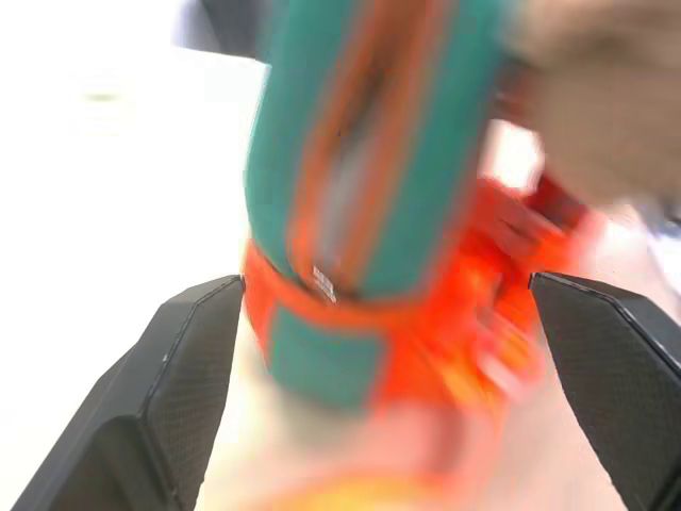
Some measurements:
Is point x=571, y=325 nearer than 6 centimeters to the camera or not? no
Is point x=536, y=238 nearer than 11 centimeters to the camera or not? no
Is point x=618, y=315 nearer than 5 centimeters to the camera or not? no
Is point x=628, y=316 nearer than 12 centimeters to the camera or not? yes
Is point x=217, y=360 nearer than 5 centimeters to the camera or not? no
Is point x=664, y=361 nearer than 11 centimeters to the camera or not? yes
Can you tell if point x=574, y=326 is more than 15 centimeters away from the camera? no
